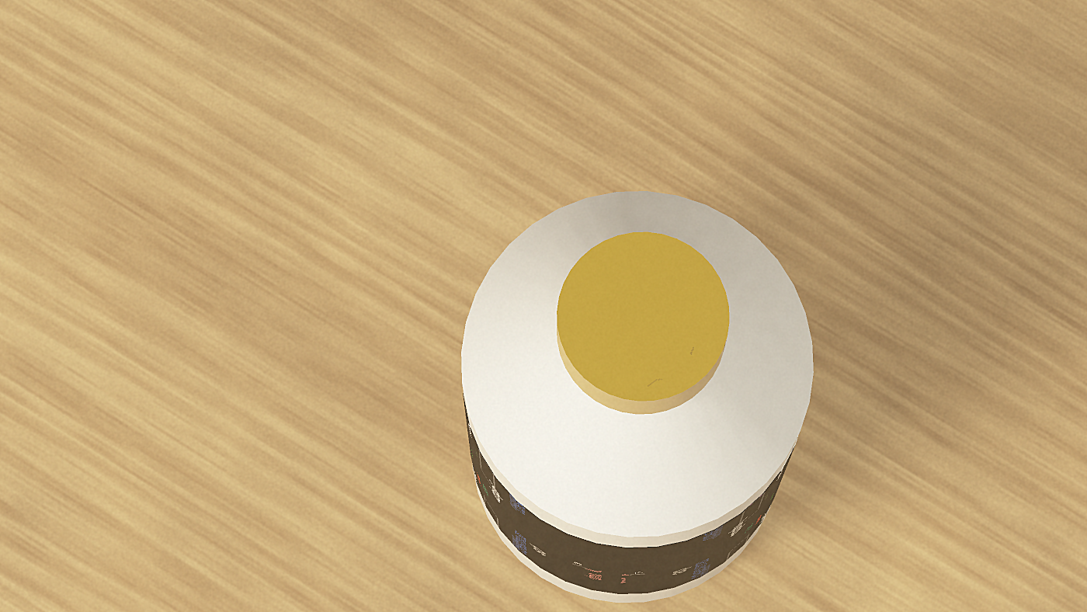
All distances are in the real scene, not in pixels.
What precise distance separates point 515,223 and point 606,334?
0.15 meters

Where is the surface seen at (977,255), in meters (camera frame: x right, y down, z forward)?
(0.092, -0.011, 0.779)

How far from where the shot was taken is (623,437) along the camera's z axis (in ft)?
2.14

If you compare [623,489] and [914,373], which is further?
[914,373]

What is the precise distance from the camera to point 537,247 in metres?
0.67

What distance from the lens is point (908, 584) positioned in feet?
2.51

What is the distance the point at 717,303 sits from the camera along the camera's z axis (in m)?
0.64

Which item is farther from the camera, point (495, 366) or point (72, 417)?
point (72, 417)

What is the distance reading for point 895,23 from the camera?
0.79 metres

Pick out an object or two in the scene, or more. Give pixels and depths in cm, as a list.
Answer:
- bottle (633, 393): 63.2 cm

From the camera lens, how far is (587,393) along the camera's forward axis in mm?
644

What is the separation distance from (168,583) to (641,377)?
170 millimetres

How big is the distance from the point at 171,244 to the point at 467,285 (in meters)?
0.06

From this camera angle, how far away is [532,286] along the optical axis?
0.67m

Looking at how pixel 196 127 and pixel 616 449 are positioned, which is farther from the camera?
pixel 196 127

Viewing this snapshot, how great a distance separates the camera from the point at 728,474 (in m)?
0.67

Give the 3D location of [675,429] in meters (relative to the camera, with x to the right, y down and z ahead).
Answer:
(0.024, 0.022, 0.652)
